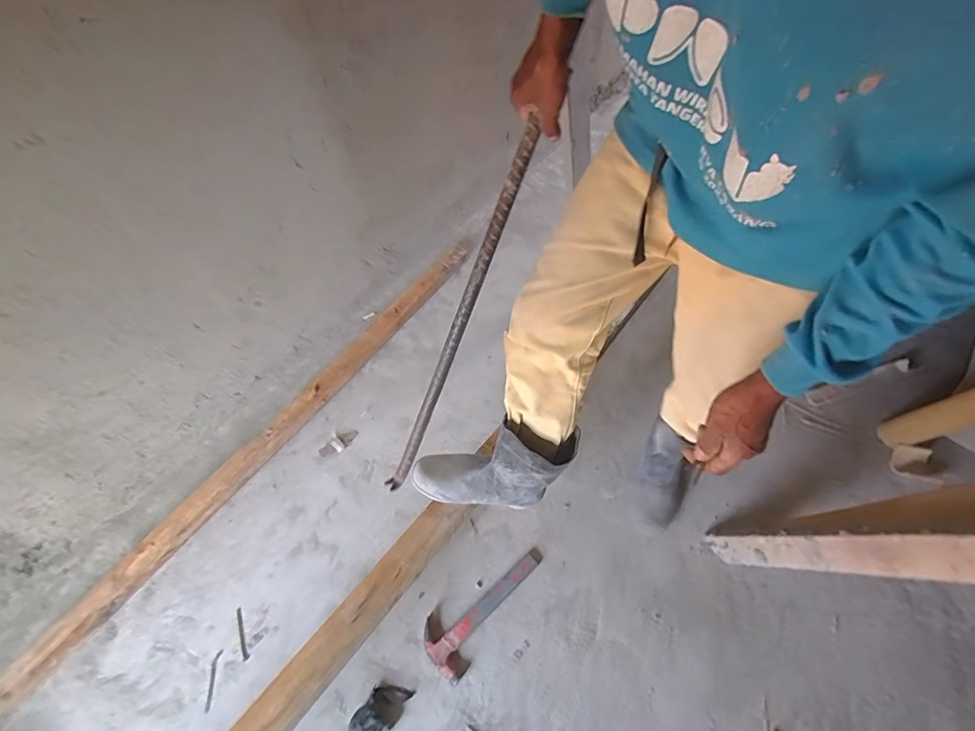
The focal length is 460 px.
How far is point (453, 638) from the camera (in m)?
0.936
